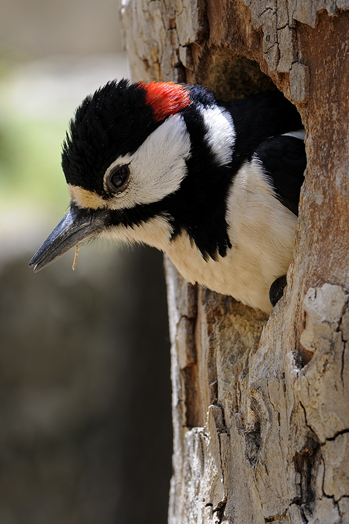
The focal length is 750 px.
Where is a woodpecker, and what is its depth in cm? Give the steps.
Location: (187, 183)
Endpoints: (64, 146), (296, 213)
Span in pixels = √((296 - 64)² + (213 - 146)²) = 241 px
Physical span ≈ 7.2 cm
Depth = focal length × physical span / span in pixels = 750 × 7.2 / 241 = 22.4 cm
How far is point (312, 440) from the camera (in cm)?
18.0
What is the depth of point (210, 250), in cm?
22.3
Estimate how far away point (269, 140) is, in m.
0.21
